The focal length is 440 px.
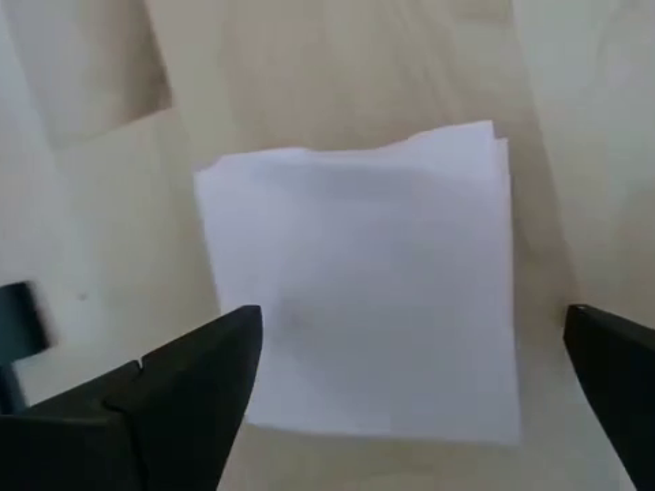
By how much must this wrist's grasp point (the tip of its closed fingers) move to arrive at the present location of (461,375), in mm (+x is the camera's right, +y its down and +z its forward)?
(13, 14, 2)

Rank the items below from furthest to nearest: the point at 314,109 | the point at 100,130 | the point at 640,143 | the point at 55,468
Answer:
1. the point at 100,130
2. the point at 314,109
3. the point at 640,143
4. the point at 55,468

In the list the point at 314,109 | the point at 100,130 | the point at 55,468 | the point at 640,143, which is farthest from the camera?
the point at 100,130

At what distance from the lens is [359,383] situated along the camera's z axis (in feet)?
0.384

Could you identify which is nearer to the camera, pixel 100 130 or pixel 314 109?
pixel 314 109

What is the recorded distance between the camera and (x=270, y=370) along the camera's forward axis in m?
0.124

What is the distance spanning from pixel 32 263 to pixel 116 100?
0.207ft

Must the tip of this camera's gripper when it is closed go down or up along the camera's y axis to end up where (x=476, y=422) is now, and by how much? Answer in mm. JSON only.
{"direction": "down", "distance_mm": 27}

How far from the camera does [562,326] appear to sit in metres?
0.108

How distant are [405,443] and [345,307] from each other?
0.047 meters

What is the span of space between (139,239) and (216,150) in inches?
1.49

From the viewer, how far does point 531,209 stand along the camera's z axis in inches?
4.17

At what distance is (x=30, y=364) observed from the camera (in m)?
0.162

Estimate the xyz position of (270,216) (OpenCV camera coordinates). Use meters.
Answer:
(-0.014, -0.007, 0.113)

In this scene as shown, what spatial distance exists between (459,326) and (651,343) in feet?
0.138

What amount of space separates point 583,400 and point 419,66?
96 mm

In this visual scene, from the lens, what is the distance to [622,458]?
81 millimetres

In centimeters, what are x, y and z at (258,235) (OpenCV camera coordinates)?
(-1.7, -0.3, 11.5)

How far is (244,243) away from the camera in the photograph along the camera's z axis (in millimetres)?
117

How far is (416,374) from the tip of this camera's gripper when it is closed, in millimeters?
15

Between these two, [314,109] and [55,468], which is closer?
[55,468]

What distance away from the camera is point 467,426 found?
4.38 inches

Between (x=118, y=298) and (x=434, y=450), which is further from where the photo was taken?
(x=118, y=298)

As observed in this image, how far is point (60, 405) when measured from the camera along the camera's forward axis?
6.6cm

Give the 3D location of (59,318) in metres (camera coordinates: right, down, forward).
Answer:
(-0.089, 0.024, 0.155)

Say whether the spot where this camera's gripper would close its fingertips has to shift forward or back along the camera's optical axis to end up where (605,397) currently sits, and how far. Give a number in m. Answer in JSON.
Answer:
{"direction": "back", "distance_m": 0.023}

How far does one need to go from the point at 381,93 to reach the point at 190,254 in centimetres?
7.3
